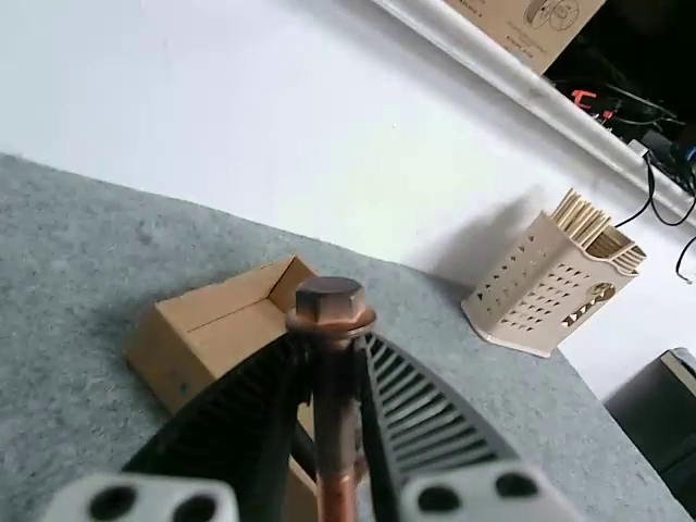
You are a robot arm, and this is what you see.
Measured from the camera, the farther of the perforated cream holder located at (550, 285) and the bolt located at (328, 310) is the perforated cream holder.
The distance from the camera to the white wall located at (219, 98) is 42.7 centimetres.
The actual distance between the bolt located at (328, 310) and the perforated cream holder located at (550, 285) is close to 51.6 centimetres.
